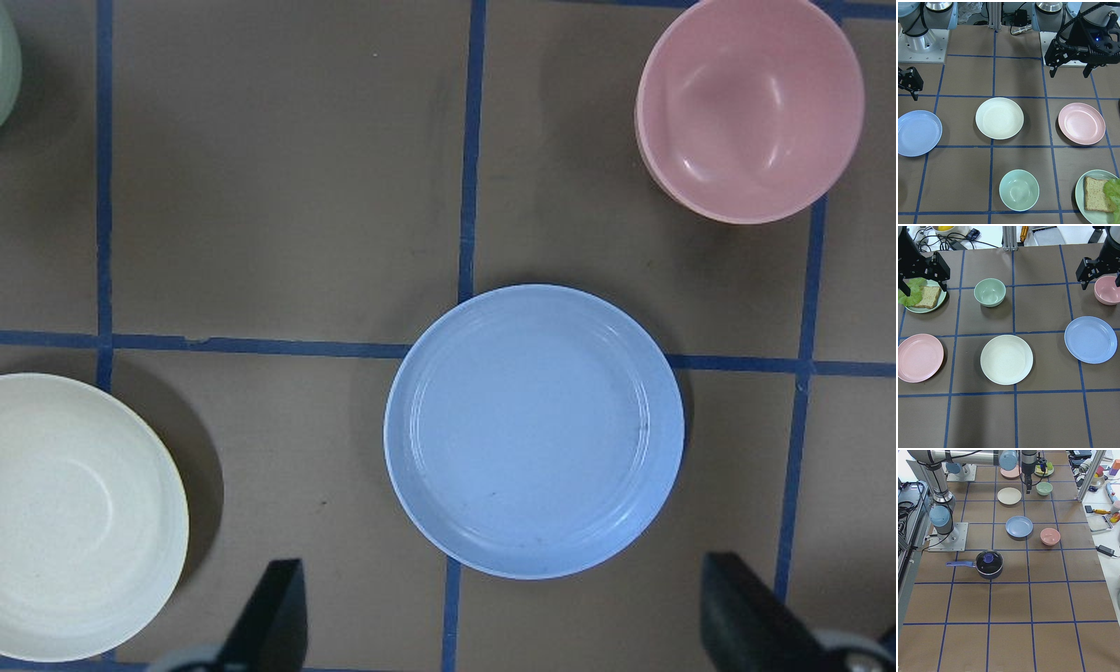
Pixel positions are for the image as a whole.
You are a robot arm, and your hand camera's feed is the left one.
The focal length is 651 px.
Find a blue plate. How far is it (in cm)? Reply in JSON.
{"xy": [533, 429], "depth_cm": 45.6}
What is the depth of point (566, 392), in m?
0.454
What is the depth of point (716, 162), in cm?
43.3
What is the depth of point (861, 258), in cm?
45.1
